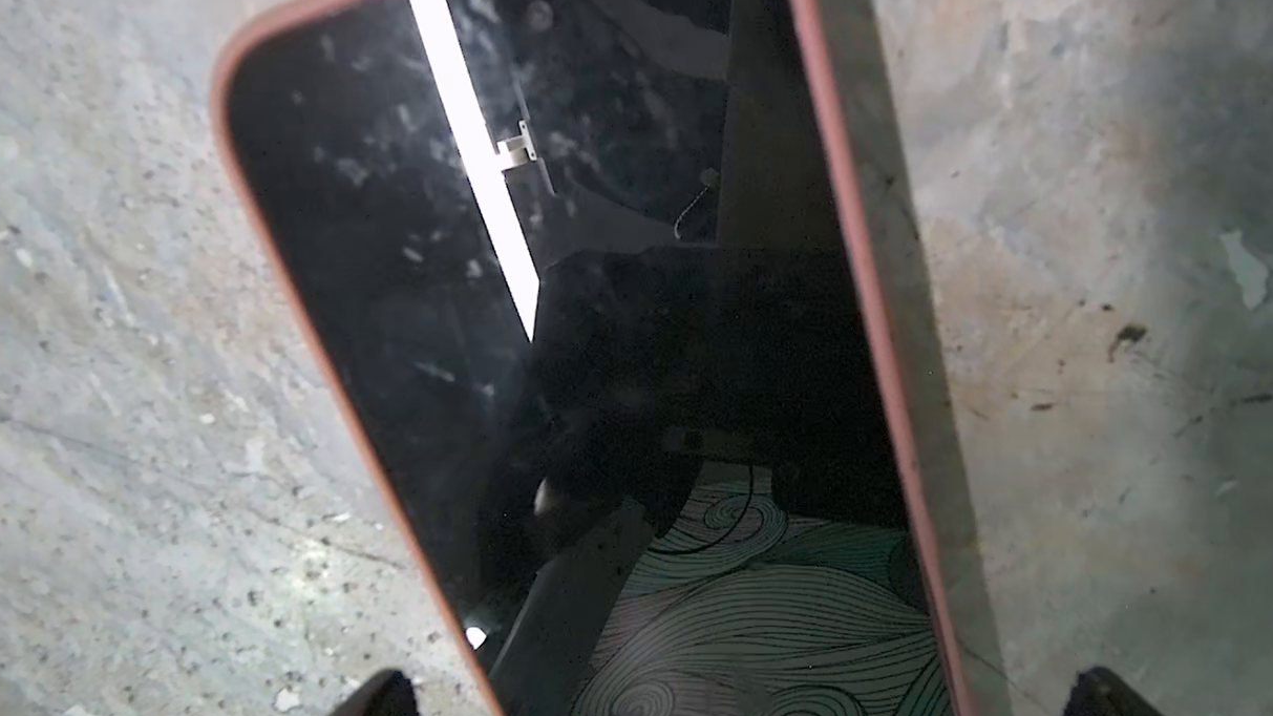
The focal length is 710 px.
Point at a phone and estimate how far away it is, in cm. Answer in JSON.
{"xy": [533, 130], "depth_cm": 8.3}
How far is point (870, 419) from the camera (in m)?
0.092
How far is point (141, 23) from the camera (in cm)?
9.1
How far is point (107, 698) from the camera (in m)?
0.131
